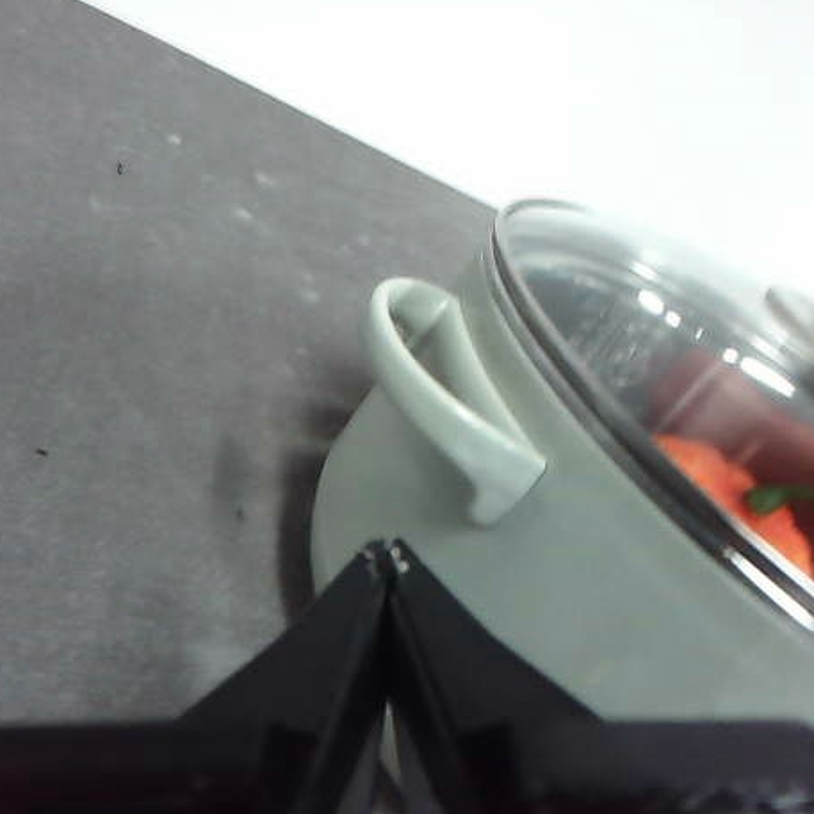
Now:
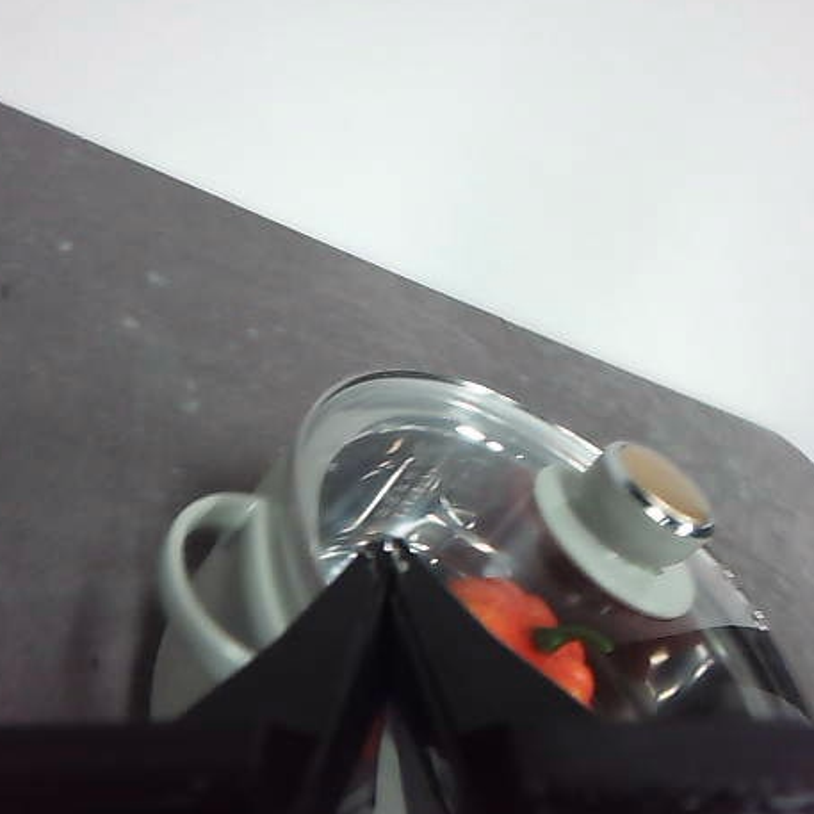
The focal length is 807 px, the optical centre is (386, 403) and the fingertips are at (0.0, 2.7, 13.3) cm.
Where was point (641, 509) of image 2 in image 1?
out of view
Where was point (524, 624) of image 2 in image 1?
[730, 485]
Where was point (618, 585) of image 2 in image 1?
out of view
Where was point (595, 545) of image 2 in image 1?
out of view
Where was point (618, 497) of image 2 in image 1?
out of view
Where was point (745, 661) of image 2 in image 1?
out of view
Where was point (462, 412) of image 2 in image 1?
[638, 274]
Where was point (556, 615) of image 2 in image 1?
[763, 478]
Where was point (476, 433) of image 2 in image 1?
[653, 301]
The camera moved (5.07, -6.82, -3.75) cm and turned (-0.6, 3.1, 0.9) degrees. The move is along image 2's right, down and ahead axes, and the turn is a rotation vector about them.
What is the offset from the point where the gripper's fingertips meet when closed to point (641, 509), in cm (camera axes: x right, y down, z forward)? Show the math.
Same point in image 1: out of view, so can't triangulate
Estimated depth ≈ 26.7 cm
Right of the camera = (x − centre x) × depth ÷ focal length = (641 − 386) × 26.7 ÷ 807 = 8.4 cm
Down from the camera = (y − centre y) × depth ÷ focal length = (509 − 403) × 26.7 ÷ 807 = 3.5 cm
From the fingertips = (right, down, depth) − fingertips = (8.4, 3.5, 26.7) − (0.0, 2.7, 13.3) = (8.4, 0.8, 13.4) cm
Would closing now pinch that exact spot? no
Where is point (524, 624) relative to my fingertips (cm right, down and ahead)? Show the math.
Same point in image 1: (730, 485)
Lens distortion: small
With the camera's turn undone = (730, 485) rotated by (0.6, -3.1, -0.9) degrees = (680, 470)
Parallax in x = 680 − 524 = 156 px
Pixels from centre = 680 − 386 = 294 px
Depth = (focal length × move right − pixels from centre × move ahead) ÷ parallax = (807 × 5.07 − 294 × (-3.75)) ÷ 156 = (4091.49 − (-1102.5)) ÷ 156 = 5193.99 ÷ 156 = 33.3 cm
Right of the camera = (x − centre x) × depth ÷ focal length = (524 − 386) × 33.3 ÷ 807 = 5.7 cm
Down from the camera = (y − centre y) × depth ÷ focal length = (624 − 403) × 33.3 ÷ 807 = 9.1 cm
From the fingertips = (right, down, depth) − fingertips = (5.7, 9.1, 33.3) − (0.0, 2.7, 13.3) = (5.7, 6.4, 20.0) cm
Would closing now pinch that exact spot? no
